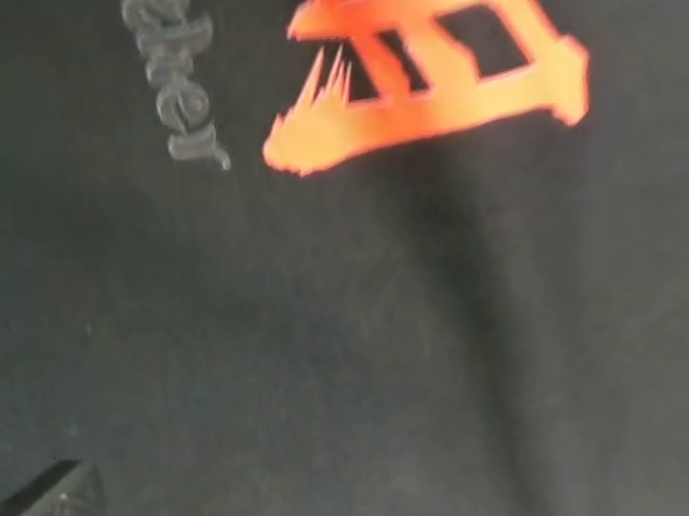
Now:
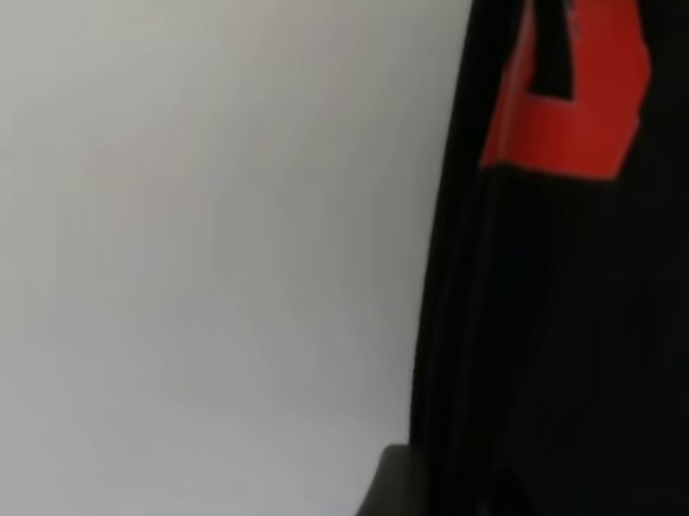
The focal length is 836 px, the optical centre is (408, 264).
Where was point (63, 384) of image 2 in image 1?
out of view
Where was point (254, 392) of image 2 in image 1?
out of view
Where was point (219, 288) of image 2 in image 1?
out of view
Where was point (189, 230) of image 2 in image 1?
out of view
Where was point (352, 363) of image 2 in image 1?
out of view
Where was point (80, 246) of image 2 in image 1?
out of view
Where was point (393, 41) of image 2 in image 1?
out of view
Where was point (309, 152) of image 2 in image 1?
out of view
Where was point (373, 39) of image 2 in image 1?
out of view
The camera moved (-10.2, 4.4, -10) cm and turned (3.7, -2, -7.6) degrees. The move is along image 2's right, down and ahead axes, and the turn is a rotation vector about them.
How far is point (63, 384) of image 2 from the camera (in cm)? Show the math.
In image 1: out of view, so can't triangulate
Estimated depth ~ 27.2 cm
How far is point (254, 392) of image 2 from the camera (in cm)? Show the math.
In image 1: out of view, so can't triangulate
Estimated depth ~ 27.6 cm
